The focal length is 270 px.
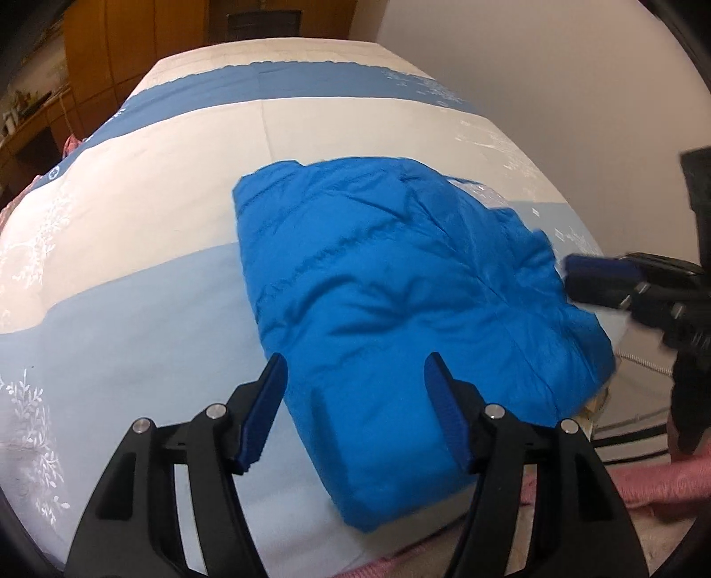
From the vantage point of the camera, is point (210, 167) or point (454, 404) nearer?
point (454, 404)

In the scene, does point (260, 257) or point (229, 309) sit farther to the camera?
point (229, 309)

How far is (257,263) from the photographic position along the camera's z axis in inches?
7.29

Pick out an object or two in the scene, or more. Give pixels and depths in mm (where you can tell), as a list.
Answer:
- bright blue quilted puffer jacket (400, 285)
- pale wall (556, 67)
- bed (133, 249): 222 mm
- pink blanket (645, 494)

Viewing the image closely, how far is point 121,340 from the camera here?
0.186 metres

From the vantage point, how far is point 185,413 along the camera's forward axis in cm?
17.7

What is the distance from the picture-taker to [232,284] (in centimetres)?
22.9

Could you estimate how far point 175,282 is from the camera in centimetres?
21.7

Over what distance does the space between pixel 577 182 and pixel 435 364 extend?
76.7cm

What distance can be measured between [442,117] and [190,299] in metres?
0.593

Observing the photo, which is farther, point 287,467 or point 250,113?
point 250,113

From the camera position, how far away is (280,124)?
1.182ft

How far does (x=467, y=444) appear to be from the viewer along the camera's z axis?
65 millimetres

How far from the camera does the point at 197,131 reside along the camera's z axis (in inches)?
12.82

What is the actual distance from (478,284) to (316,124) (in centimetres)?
36.0

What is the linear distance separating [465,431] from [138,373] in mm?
251

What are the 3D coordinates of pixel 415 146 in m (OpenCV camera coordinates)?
(0.099, -0.243, 0.398)

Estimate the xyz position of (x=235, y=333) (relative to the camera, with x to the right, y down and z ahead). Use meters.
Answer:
(-0.100, 0.033, 0.213)
